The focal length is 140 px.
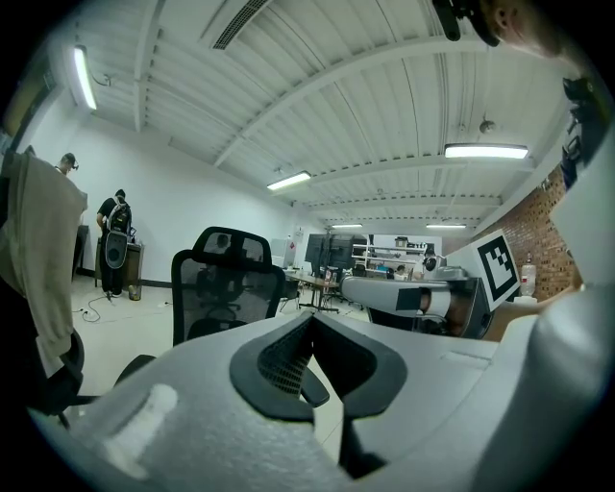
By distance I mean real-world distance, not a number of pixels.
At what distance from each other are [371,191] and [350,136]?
1.807 meters

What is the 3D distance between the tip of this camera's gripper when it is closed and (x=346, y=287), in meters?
0.041

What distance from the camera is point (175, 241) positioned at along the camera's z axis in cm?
221.3

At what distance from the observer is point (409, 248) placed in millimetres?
4233

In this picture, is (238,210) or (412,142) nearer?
(412,142)

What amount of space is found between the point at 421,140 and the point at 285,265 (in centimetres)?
367.3

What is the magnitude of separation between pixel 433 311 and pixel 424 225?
5569mm

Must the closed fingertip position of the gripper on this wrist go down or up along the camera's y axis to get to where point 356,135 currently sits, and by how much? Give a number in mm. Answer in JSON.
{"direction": "up", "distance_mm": 1600}

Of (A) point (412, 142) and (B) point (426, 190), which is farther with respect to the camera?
(B) point (426, 190)

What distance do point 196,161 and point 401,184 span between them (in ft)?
14.555

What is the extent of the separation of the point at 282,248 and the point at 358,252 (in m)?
2.801

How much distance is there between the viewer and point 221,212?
2948 millimetres

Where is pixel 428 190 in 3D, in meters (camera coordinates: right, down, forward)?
(2.670, -1.134, 2.651)

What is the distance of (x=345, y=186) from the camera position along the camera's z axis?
11.133ft

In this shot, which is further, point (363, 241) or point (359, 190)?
point (363, 241)

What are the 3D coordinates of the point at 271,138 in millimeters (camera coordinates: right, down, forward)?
(-647, -1732, 2126)

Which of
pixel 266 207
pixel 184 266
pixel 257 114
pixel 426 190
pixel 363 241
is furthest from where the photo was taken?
pixel 363 241

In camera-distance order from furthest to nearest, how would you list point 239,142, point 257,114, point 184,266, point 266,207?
1. point 266,207
2. point 239,142
3. point 257,114
4. point 184,266

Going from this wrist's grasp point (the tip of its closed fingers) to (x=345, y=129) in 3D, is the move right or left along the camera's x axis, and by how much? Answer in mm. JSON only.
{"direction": "right", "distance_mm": 500}

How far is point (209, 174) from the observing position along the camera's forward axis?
8.758 ft

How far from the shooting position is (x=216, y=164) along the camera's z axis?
268.5 cm

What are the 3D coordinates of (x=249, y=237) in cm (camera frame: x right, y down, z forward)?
(-28.4, -1.5, 65.4)

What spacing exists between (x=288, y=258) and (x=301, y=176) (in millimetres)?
2170

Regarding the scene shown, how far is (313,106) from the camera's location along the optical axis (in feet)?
4.717

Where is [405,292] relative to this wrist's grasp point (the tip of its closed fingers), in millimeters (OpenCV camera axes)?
(76, -8, 1)

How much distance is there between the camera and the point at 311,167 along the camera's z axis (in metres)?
2.841

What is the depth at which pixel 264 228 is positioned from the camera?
12.695 feet
